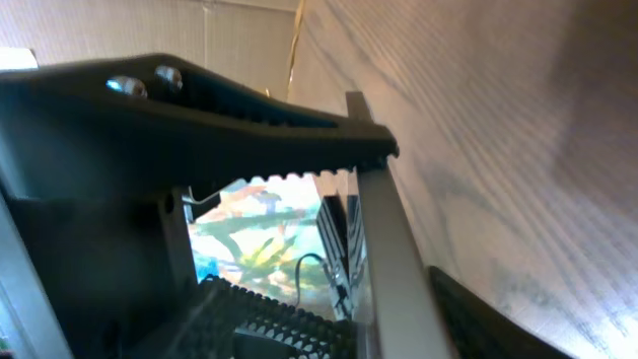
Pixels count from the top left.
How far does the point at (612, 88) lie from the point of view of this shot (millimetres)?
158 millimeters
How far does the point at (113, 328) lie from the point of view of this shot (millimetres)?
88 millimeters
How far does the point at (538, 275) lie from the point of view of this shot (millimetres)?
195 millimeters
How far does the point at (523, 340) lie from the point of view of this shot (millimetres)?
59 millimeters
